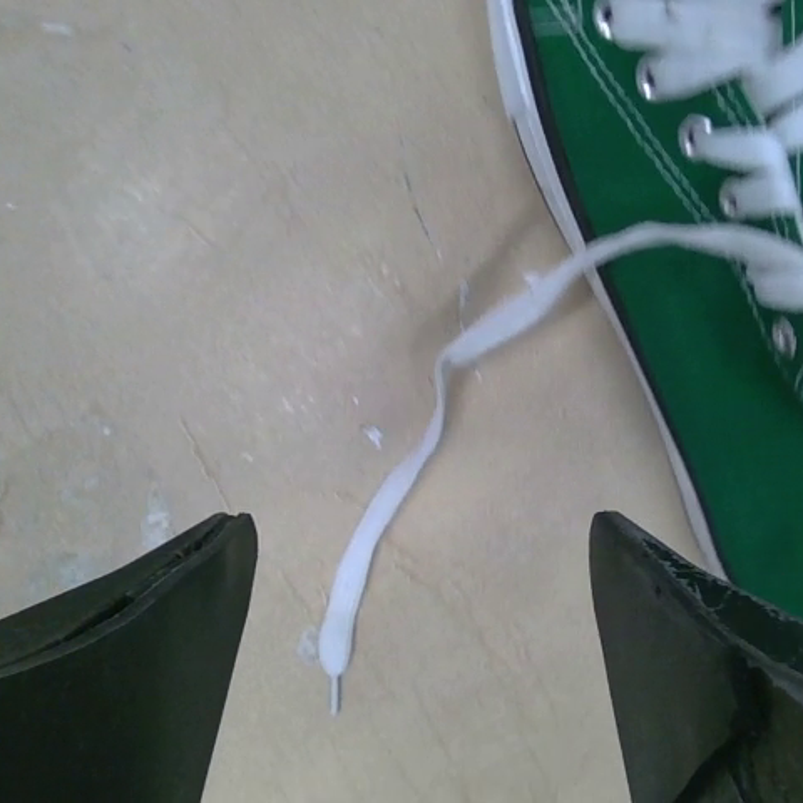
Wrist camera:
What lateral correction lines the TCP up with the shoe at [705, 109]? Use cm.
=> 6.3 cm to the right.
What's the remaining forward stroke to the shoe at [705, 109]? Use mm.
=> Around 76 mm to go.
